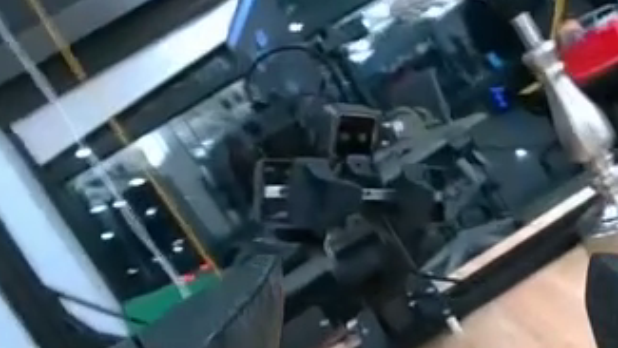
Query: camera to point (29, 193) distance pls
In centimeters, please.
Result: Close to 379.5 centimeters.
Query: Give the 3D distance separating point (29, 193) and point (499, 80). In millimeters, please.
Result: It's about 2934 millimeters.
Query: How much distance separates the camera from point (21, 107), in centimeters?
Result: Looks like 400.4 centimeters.
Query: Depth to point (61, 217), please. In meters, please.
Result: About 4.004 meters from the camera.
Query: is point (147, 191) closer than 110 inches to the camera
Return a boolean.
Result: False
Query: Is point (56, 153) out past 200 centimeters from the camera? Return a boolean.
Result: True
